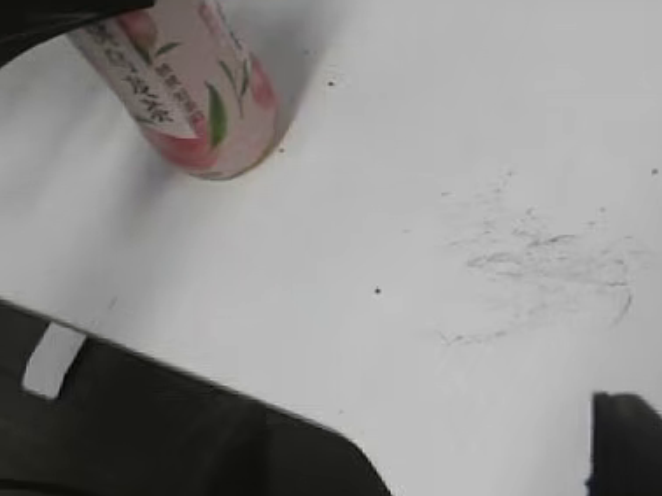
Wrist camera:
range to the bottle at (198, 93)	369 millimetres
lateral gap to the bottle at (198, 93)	Left by 94 millimetres
